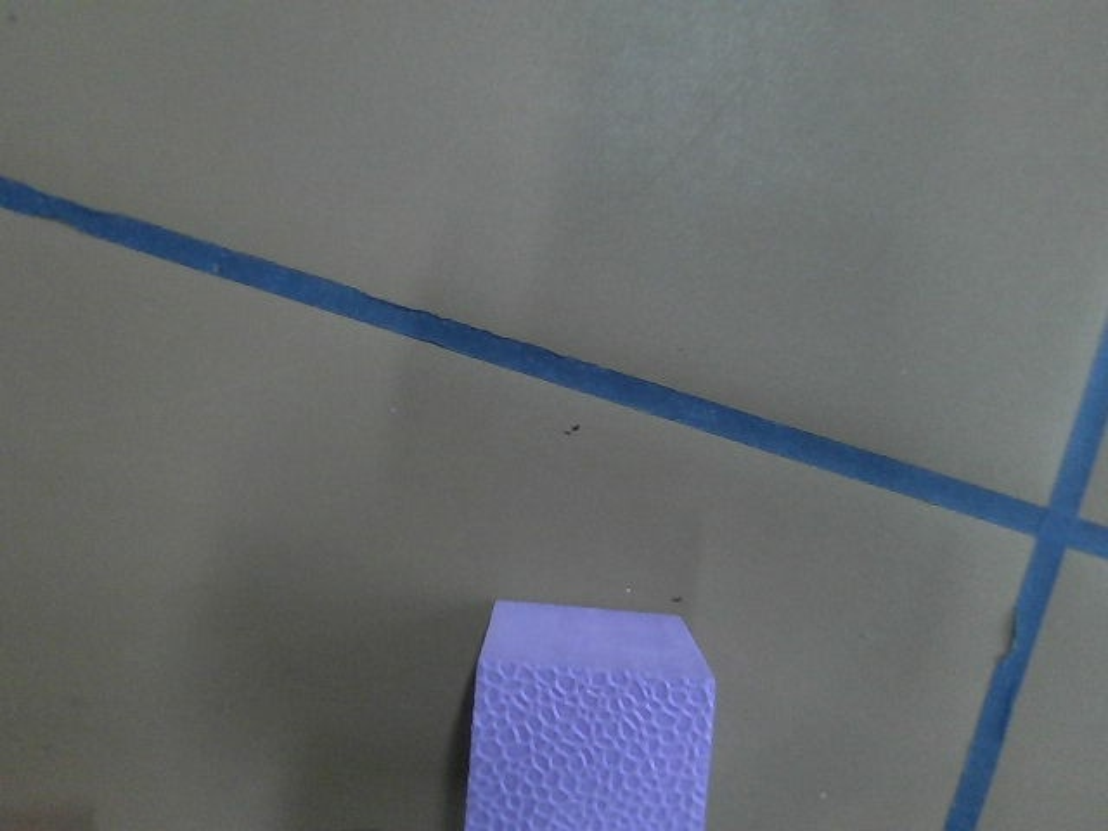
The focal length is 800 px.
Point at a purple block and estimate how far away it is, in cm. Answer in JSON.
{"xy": [594, 702], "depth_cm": 20.2}
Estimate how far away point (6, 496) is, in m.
0.261
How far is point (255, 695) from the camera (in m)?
0.260
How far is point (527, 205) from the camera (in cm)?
25.8
